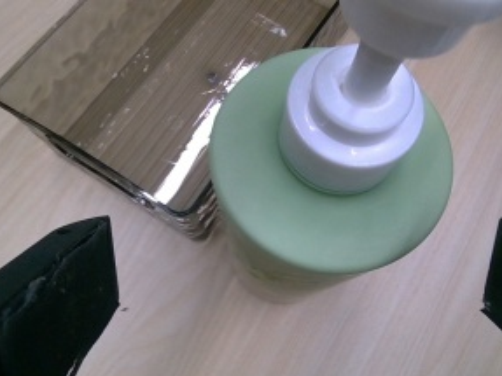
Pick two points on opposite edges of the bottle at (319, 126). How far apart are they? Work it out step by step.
Real size ≈ 7.5 cm
Endpoints: (229, 96), (451, 170)
Size in pixels = √((451 − 229)² + (170 − 96)²) = 234 px
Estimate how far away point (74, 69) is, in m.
0.290
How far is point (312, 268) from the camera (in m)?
0.110
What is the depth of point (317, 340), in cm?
28.0
